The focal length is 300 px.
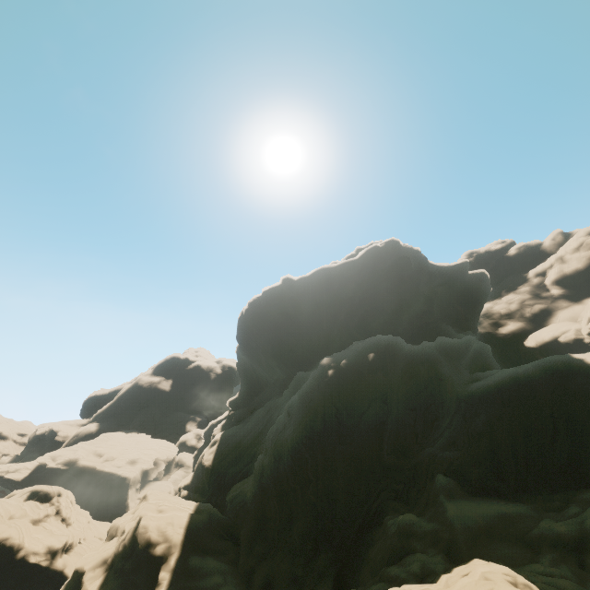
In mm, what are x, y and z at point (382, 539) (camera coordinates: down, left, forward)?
(17903, -6372, 21578)

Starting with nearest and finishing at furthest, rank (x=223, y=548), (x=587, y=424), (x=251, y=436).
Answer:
(x=587, y=424) → (x=223, y=548) → (x=251, y=436)

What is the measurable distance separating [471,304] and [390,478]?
4153 cm

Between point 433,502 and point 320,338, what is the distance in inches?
1175

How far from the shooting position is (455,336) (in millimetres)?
43219

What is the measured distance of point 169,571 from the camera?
26047 millimetres

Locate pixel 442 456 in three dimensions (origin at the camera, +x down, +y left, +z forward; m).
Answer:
(13.78, -12.52, 25.12)

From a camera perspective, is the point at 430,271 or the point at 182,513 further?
the point at 430,271

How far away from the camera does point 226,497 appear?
117 ft

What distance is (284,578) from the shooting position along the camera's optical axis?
930 inches

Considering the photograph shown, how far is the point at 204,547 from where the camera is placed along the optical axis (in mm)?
28953

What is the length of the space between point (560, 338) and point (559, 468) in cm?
6138

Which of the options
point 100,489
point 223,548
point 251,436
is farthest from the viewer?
point 100,489

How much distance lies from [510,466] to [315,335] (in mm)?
31276

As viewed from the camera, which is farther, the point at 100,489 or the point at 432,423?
the point at 100,489

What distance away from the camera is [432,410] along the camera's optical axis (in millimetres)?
25469

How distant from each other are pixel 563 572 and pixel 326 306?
1492 inches

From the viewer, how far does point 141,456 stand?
73.2 m

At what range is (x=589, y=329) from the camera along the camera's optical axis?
212ft

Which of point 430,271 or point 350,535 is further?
point 430,271

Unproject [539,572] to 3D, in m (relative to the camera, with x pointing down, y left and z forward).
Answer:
(13.50, -11.93, 14.38)

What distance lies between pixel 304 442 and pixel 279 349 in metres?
25.8

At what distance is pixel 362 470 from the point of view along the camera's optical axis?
2638 cm
